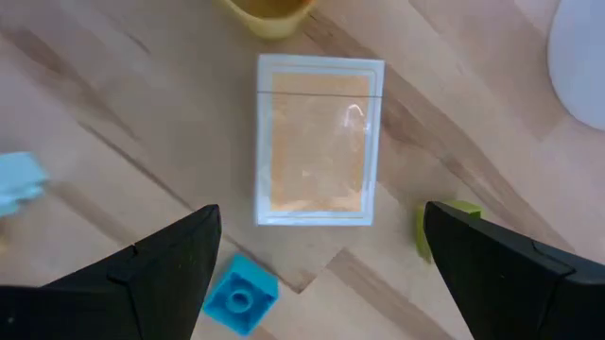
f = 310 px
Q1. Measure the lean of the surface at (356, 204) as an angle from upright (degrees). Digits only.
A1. 89

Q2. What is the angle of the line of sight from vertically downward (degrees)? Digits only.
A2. 11

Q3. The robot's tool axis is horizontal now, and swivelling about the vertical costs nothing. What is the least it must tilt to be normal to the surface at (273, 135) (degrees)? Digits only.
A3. 89

